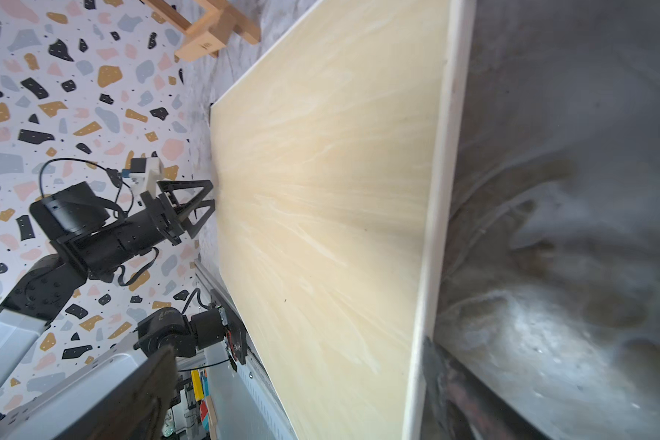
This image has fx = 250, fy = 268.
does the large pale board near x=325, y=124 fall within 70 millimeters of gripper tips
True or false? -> False
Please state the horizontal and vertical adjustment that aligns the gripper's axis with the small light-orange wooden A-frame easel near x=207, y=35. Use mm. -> Left by 97 millimeters; up by 129 millimeters
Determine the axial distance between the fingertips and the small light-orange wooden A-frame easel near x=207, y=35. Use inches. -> 9.5 inches
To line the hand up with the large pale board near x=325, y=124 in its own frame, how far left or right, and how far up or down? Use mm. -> Right by 15 millimeters; up by 66 millimeters
